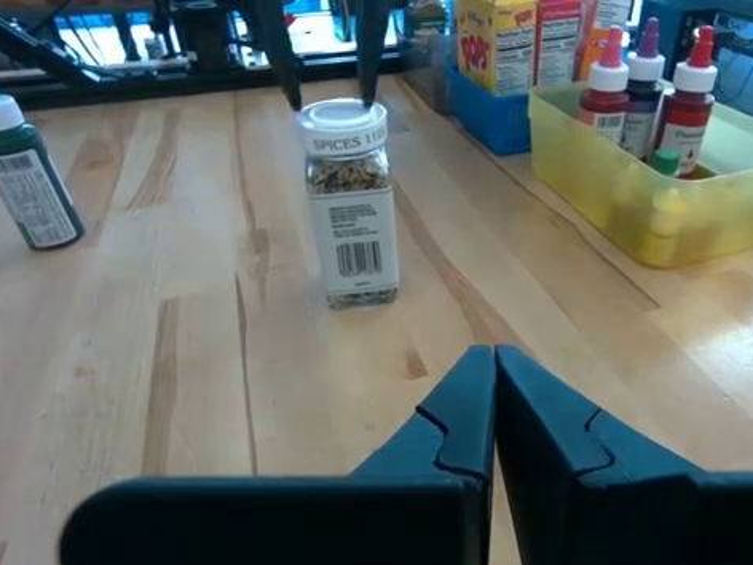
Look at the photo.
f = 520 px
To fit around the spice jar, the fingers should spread 4.0 cm.
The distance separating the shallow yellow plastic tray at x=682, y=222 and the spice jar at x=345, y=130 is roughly 20.2 cm.
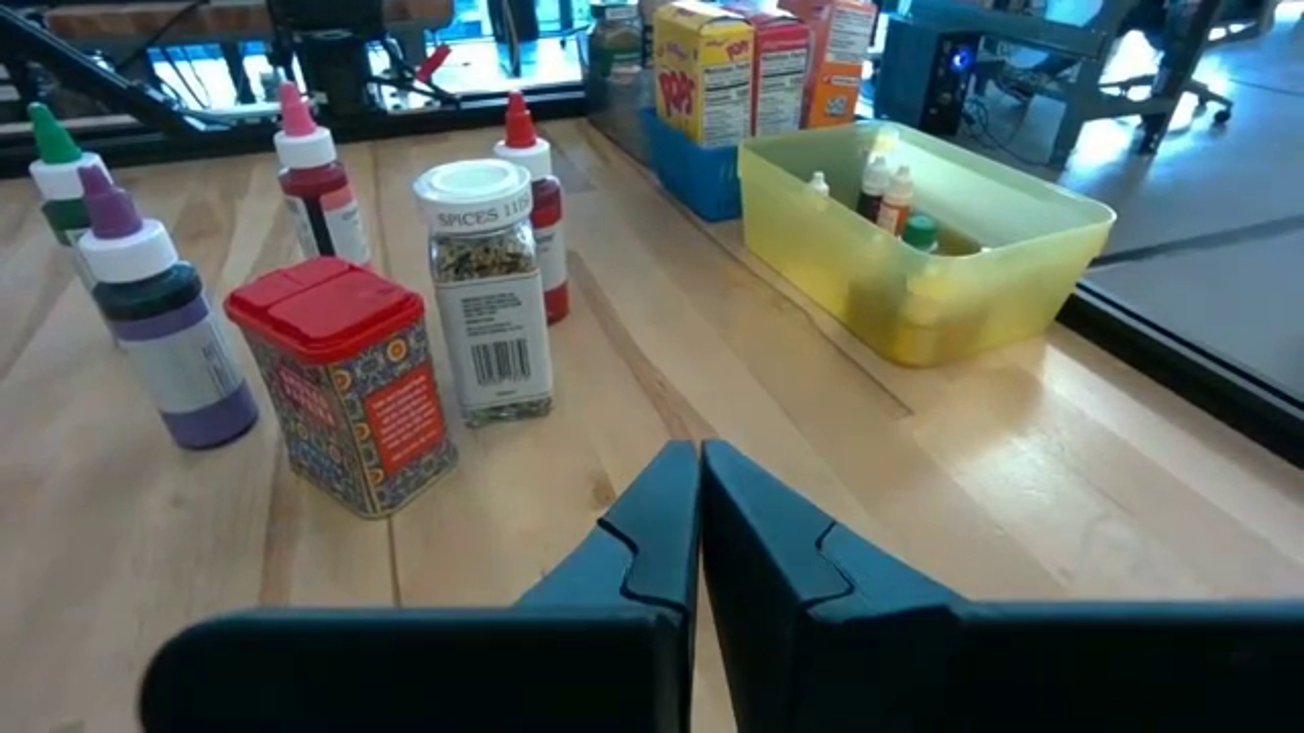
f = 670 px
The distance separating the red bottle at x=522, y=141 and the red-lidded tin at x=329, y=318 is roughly 14.0 cm.
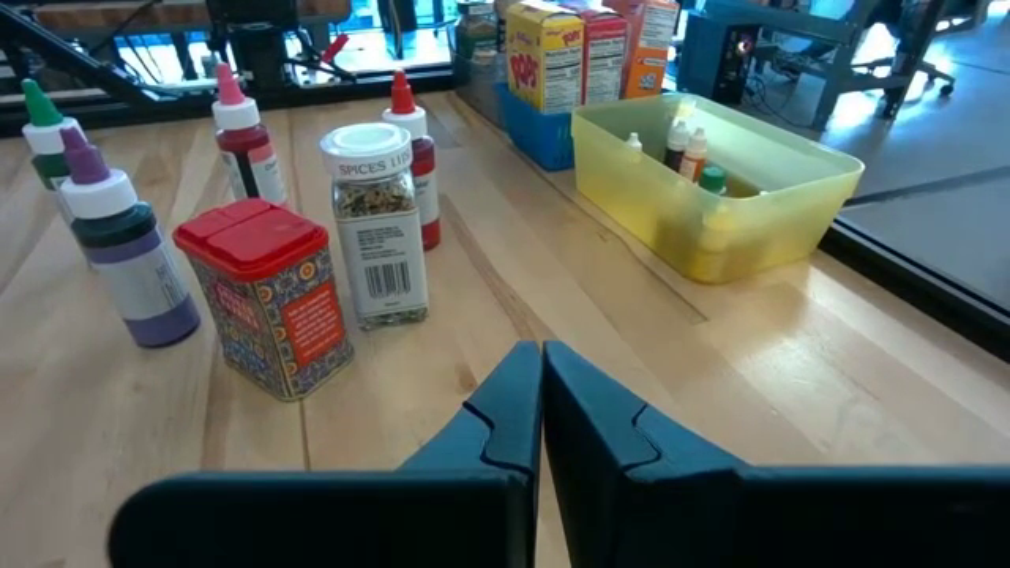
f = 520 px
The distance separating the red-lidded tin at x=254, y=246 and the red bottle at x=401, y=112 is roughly 14.0 cm.
